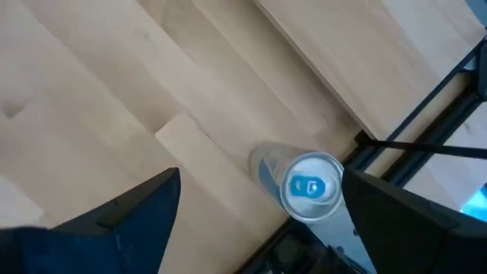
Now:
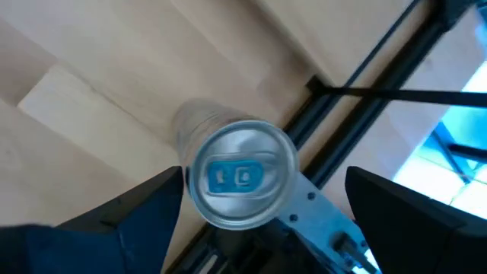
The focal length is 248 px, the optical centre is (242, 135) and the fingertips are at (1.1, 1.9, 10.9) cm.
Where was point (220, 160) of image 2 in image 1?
[300, 174]
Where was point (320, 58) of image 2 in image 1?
[367, 118]
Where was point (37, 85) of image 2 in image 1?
[169, 122]
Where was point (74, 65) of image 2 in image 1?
[192, 110]
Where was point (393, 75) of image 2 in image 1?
[434, 134]
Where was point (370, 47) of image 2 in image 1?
[410, 110]
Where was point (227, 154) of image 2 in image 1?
[304, 172]
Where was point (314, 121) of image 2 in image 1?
[362, 165]
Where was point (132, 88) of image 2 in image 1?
[225, 128]
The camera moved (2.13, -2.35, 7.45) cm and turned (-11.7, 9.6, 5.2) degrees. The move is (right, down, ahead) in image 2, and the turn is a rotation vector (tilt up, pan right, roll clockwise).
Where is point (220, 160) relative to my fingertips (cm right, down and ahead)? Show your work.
Match in image 1: (300, 174)
Lens distortion: small
With the camera's turn undone = (300, 174) rotated by (11.7, -9.6, -5.2) degrees = (258, 119)
Disparity in y = 119 − 160 = -41 px
Pixels from centre = 119 − 135 = -16 px
Depth = (focal length × move down − pixels from centre × move ahead) ÷ disparity = (248 × (-2.35) − (-16) × 7.45) ÷ (-41) = (-582.8 − (-119.2)) ÷ (-41) = -463.6 ÷ (-41) = 11.3 cm
Right of the camera = (x − centre x) × depth ÷ focal length = (220 − 242) × 11.3 ÷ 248 = -1.0 cm
Down from the camera = (y − centre y) × depth ÷ focal length = (160 − 135) × 11.3 ÷ 248 = 1.1 cm
From the fingertips = (right, down, depth) − fingertips = (-1.0, 1.1, 11.3) − (1.1, 1.9, 10.9) = (-2.1, -0.8, 0.4) cm
Between the fingers? maybe
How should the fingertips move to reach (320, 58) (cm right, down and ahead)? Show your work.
Match in image 1: (367, 118)
Lens distortion: small
With the camera's turn undone = (367, 118) rotated by (11.7, -9.6, -5.2) degrees = (318, 59)
Disparity in x = 318 − 320 = -2 px, too small to triangulate
Estimated depth ≈ 21.2 cm
Right of the camera = (x − centre x) × depth ÷ focal length = (320 − 242) × 21.2 ÷ 248 = 6.7 cm
Down from the camera = (y − centre y) × depth ÷ focal length = (58 − 135) × 21.2 ÷ 248 = -6.6 cm
From the fingertips = (right, down, depth) − fingertips = (6.7, -6.6, 21.2) − (1.1, 1.9, 10.9) = (5.6, -8.5, 10.3) cm
Between the fingers? no
